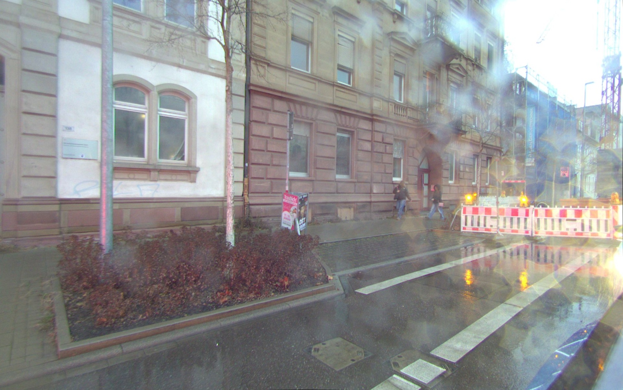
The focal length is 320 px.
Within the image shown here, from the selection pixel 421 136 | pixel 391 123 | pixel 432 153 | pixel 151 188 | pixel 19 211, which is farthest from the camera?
pixel 432 153

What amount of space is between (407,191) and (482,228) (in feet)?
11.5

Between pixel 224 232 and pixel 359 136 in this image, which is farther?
pixel 359 136

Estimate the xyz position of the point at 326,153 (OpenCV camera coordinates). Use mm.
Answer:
(735, -1375, 12126)

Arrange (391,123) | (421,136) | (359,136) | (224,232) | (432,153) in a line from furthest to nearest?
(432,153) > (421,136) > (391,123) > (359,136) > (224,232)

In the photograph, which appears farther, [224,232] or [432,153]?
[432,153]

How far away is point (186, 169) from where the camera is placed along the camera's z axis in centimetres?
885

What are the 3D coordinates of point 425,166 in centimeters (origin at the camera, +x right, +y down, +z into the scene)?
(662, -132, 1796)

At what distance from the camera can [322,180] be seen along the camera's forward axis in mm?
12081

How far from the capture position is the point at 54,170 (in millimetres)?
7018

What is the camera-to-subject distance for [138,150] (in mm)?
8327

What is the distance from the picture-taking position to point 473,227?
11424mm

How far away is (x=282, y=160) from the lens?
10866mm

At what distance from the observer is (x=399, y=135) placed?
15094mm

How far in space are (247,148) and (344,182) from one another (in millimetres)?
4476

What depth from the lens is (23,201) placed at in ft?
22.0

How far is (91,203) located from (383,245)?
7.22 m

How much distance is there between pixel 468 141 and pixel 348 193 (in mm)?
10972

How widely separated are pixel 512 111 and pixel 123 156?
25143mm

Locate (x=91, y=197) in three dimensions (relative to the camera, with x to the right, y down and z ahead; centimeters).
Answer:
(-503, 13, 749)

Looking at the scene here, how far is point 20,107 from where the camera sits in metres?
6.67

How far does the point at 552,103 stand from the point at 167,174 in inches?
1164

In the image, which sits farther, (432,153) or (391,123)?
(432,153)
